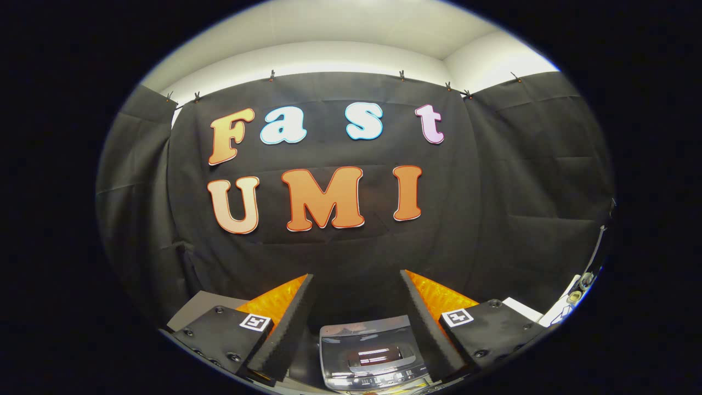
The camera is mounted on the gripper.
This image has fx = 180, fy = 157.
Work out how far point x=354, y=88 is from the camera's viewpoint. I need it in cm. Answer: 82.9 cm
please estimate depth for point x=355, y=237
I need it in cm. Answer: 83.1 cm
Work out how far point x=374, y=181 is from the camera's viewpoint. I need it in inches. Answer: 32.8 in
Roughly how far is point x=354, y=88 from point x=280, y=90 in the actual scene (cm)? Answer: 42.8 cm
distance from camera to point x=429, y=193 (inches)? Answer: 35.7 in
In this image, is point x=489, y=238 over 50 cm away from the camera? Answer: Yes
